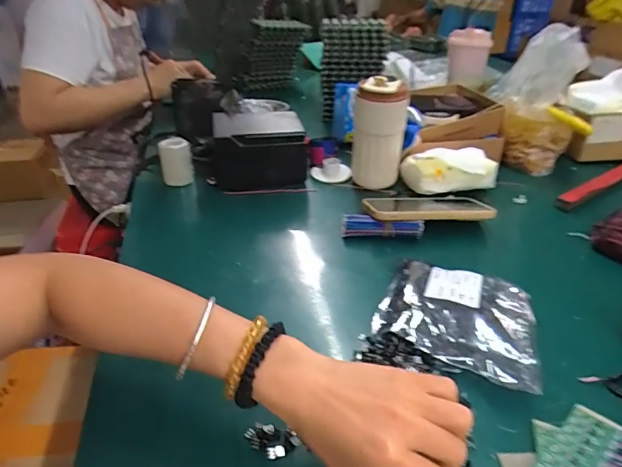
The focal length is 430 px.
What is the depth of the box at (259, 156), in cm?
71.8
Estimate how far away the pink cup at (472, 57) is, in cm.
95.4
